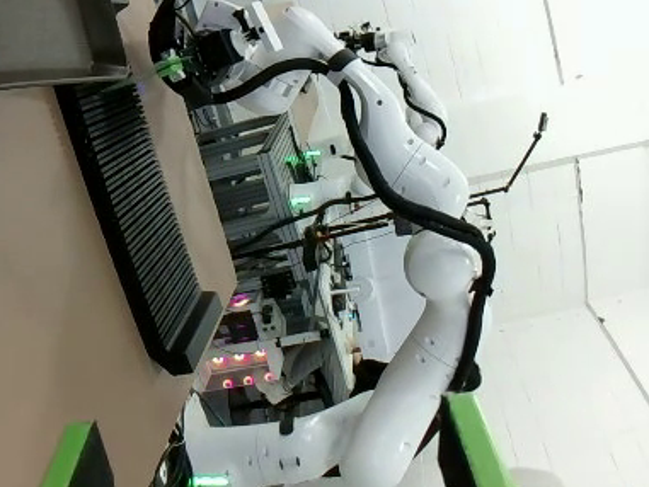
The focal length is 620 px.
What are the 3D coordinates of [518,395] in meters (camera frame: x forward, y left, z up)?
(4.175, -1.399, -1.072)

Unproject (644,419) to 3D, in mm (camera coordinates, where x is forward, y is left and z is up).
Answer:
(3505, -2084, -1110)

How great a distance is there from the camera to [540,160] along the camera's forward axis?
14.630 feet

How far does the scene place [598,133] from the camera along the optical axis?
4327mm

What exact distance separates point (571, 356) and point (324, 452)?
3.891m

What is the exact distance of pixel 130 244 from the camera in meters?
0.686

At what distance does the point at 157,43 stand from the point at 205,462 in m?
0.688

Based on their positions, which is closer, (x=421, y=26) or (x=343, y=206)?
(x=343, y=206)

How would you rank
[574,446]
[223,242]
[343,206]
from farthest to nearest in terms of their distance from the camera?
[574,446] → [343,206] → [223,242]

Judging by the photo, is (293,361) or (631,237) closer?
(293,361)

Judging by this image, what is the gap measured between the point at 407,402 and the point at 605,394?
3519 mm

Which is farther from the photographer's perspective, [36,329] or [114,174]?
[114,174]

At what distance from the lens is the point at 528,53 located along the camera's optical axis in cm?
414.7

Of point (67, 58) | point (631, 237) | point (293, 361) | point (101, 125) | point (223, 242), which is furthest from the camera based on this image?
point (631, 237)

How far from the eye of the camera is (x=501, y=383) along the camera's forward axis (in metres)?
4.349

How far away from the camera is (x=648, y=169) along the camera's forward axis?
173.54 inches

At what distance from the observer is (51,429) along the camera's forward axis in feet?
1.594

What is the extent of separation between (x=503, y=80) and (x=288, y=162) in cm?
219.3

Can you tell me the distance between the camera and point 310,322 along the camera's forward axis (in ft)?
9.528

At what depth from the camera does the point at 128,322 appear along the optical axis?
2.237 ft

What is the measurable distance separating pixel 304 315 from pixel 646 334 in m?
2.938

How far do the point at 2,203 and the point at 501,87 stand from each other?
166.56 inches

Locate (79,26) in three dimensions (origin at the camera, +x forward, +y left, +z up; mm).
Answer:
(526, 228, 207)
